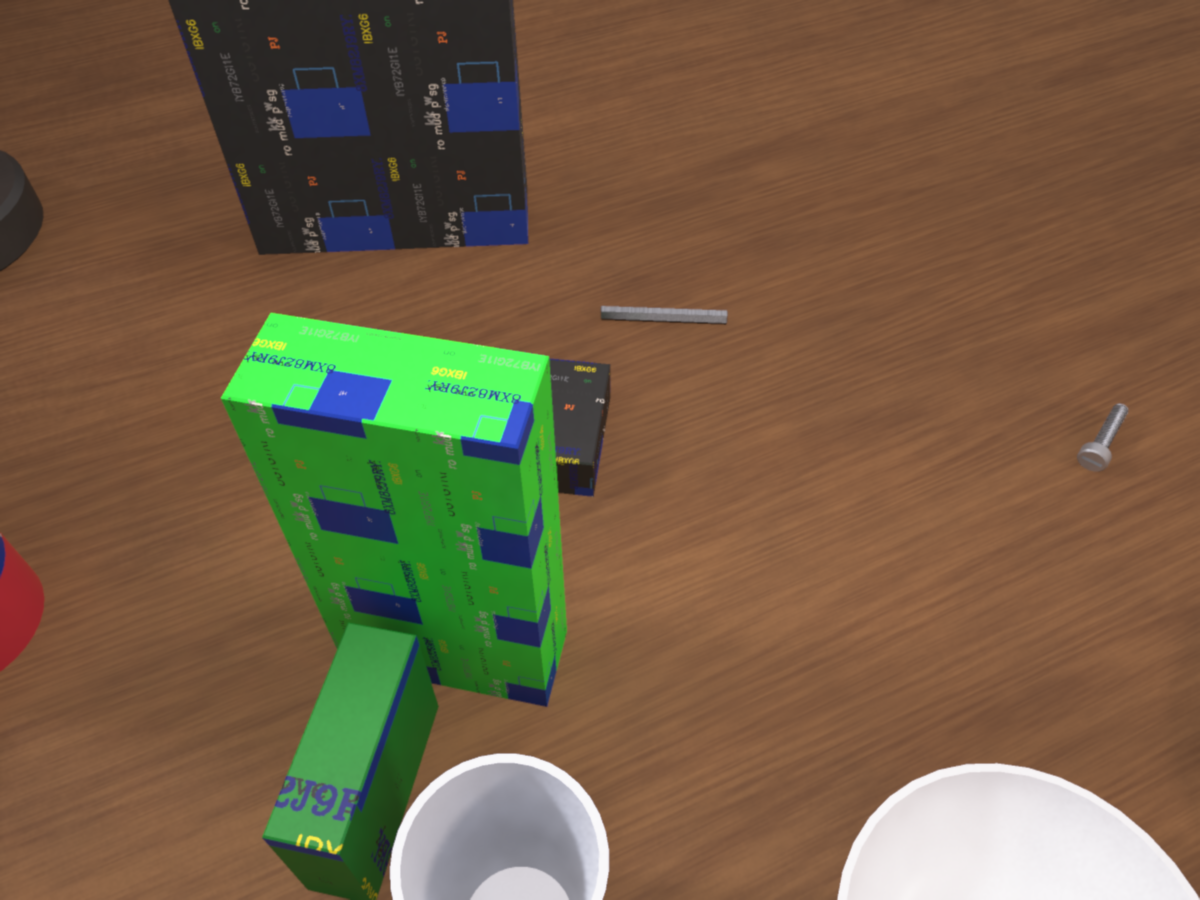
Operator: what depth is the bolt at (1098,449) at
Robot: Roughly 51.8 cm
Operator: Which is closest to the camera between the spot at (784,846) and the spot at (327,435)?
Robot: The spot at (327,435)
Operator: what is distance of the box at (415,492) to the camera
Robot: Roughly 33.2 cm
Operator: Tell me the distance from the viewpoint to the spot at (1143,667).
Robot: Roughly 46.0 cm
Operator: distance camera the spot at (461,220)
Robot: Roughly 62.1 cm
